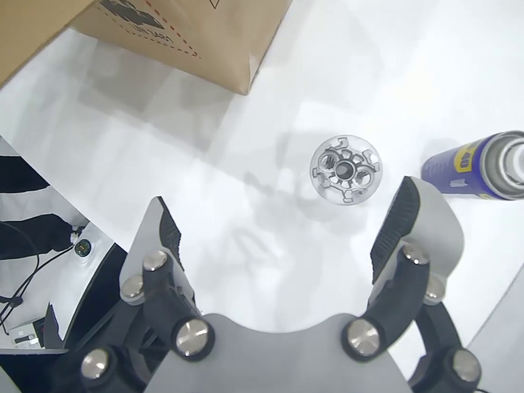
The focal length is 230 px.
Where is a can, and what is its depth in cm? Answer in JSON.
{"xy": [475, 167], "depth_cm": 14.8}
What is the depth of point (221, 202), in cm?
26.9
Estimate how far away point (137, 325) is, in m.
0.07
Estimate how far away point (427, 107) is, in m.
0.23
